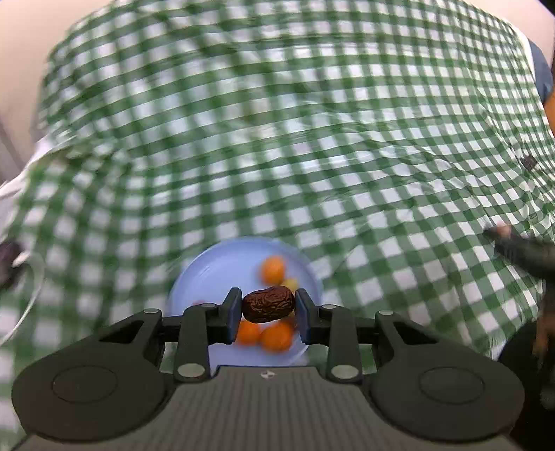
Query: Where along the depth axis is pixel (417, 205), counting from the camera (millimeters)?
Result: Somewhere near 444 mm.
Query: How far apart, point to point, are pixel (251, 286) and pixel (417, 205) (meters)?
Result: My estimate is 0.339 m.
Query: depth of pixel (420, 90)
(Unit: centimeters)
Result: Estimated at 55.4 cm.
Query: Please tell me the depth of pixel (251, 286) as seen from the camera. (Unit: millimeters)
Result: Around 355 mm.
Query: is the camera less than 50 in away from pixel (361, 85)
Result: yes
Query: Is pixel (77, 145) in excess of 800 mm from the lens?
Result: no
